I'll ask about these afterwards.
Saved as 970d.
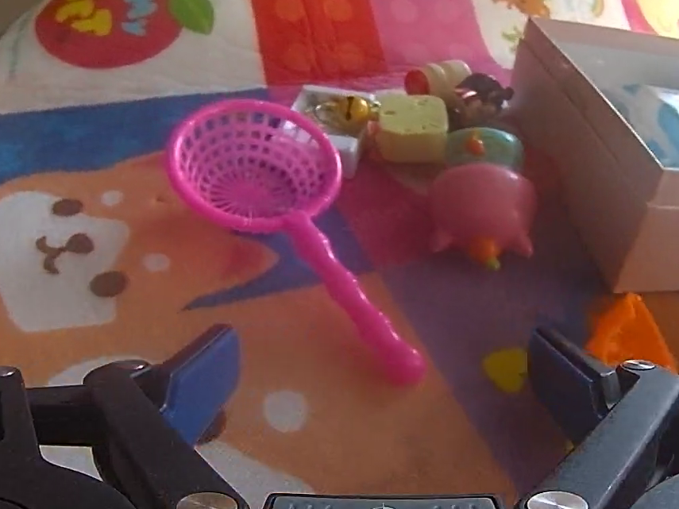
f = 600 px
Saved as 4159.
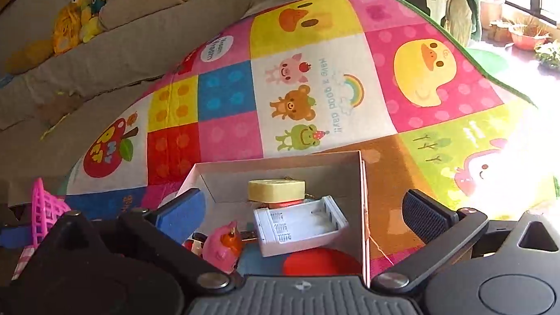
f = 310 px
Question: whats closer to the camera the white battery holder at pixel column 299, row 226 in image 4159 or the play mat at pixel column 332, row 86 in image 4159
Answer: white battery holder

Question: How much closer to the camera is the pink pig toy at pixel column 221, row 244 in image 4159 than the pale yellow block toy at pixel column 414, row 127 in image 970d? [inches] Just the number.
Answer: 3.0

